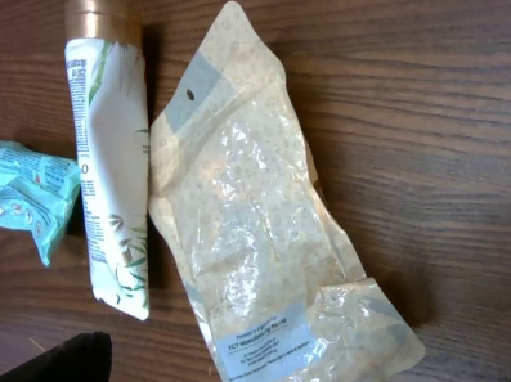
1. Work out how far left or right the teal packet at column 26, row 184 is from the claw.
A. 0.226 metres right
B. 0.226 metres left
B
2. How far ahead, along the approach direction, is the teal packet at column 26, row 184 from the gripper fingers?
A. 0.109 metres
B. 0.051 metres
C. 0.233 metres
C
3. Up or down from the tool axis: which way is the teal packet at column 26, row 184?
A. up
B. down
B
